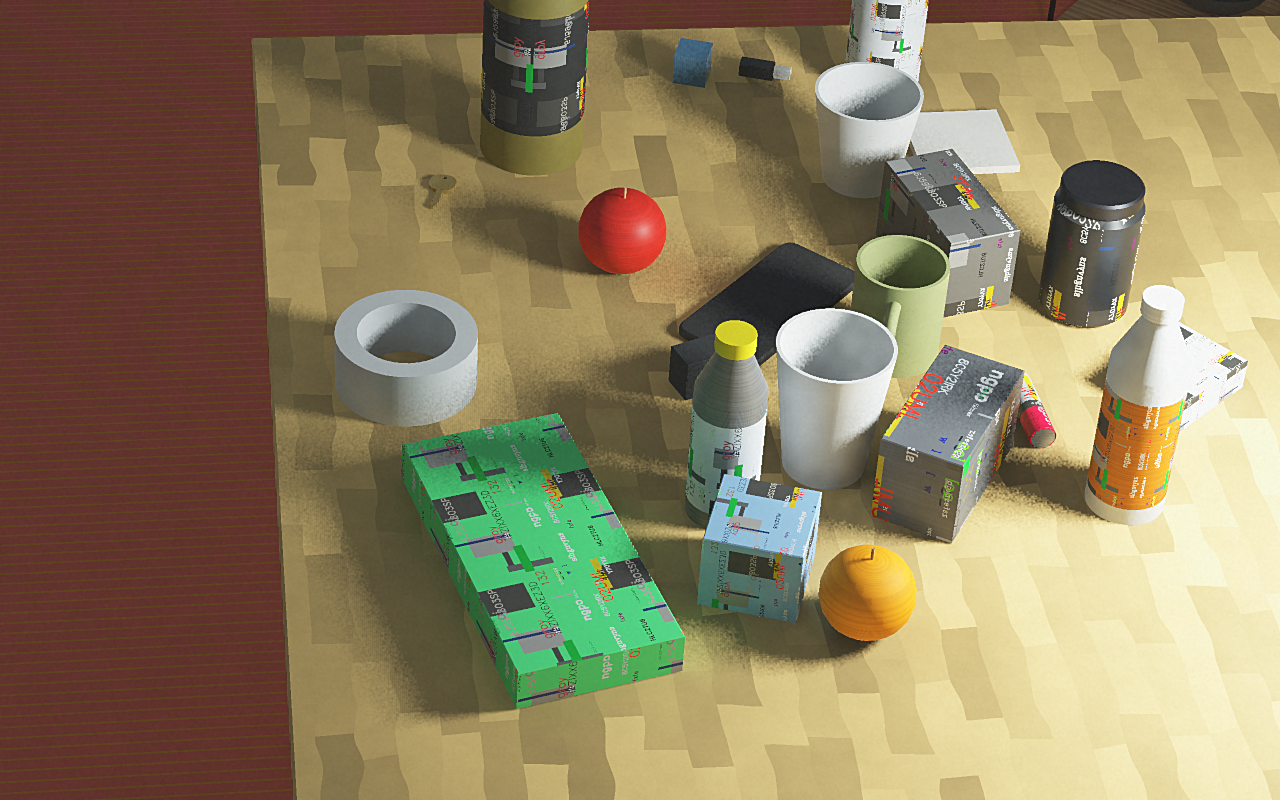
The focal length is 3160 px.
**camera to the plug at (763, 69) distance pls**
2.81 meters

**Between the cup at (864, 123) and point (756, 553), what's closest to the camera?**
point (756, 553)

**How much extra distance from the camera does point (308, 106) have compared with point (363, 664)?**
0.54 meters

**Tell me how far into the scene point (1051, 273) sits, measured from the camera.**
2.54 meters

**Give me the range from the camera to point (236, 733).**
3.19 meters

